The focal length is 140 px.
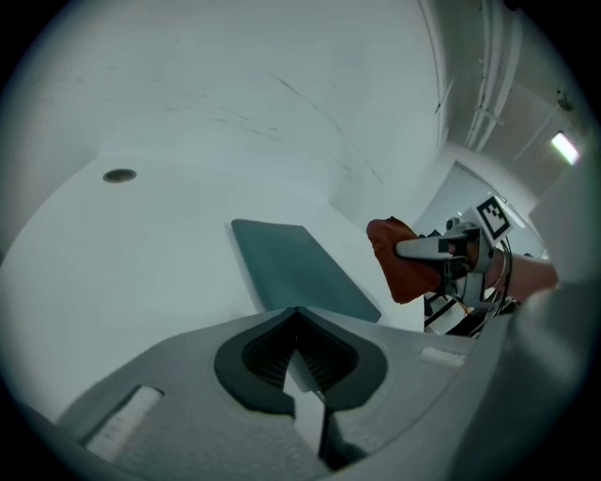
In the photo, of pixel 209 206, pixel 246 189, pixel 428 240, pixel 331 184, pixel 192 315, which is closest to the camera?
pixel 192 315

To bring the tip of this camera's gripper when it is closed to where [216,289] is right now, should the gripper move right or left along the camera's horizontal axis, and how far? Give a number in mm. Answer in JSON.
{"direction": "left", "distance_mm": 92}

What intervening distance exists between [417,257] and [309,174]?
500 millimetres

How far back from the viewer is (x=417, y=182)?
1598 mm

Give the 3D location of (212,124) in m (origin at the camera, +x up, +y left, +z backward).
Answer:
(0.285, 0.216, -0.264)

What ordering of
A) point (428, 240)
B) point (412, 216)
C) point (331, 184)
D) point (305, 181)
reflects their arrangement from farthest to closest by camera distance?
1. point (412, 216)
2. point (331, 184)
3. point (305, 181)
4. point (428, 240)

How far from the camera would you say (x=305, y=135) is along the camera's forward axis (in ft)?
1.403

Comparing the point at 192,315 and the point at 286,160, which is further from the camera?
the point at 286,160

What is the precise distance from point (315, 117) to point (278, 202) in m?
0.335

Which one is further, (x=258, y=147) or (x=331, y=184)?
(x=331, y=184)

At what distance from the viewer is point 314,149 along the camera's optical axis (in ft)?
1.587

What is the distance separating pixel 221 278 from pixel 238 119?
39.5cm

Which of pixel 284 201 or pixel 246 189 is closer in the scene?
pixel 246 189

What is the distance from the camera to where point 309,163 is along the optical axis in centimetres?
51.6

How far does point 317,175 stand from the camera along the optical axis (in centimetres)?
57.8

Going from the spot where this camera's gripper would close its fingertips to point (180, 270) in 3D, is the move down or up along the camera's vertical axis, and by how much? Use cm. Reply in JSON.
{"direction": "up", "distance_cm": 2.1}

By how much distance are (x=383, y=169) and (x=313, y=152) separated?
2.225ft

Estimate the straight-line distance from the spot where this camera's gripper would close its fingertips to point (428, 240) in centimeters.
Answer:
18.0

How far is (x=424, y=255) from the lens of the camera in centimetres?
15.4

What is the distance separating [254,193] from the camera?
34.6 centimetres

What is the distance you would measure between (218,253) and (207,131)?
33.3cm

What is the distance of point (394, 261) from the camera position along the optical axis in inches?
7.03

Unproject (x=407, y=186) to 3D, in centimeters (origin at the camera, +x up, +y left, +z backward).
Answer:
(62.7, -129.7, -140.9)

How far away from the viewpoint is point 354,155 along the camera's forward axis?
620 millimetres

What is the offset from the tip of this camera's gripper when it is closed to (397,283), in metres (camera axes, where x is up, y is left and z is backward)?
(-0.011, -0.133, -0.064)

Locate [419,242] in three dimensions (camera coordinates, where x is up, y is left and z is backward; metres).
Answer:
(-0.006, -0.165, -0.161)

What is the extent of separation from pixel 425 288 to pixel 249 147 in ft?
1.663
